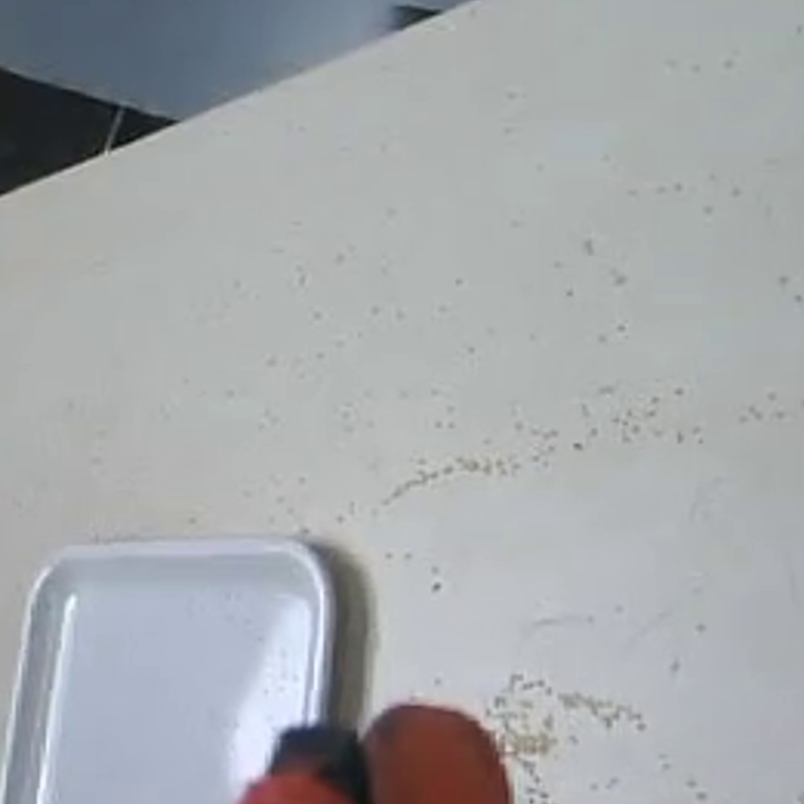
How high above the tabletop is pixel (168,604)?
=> 0.0 cm
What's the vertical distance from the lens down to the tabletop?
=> 35.0 cm
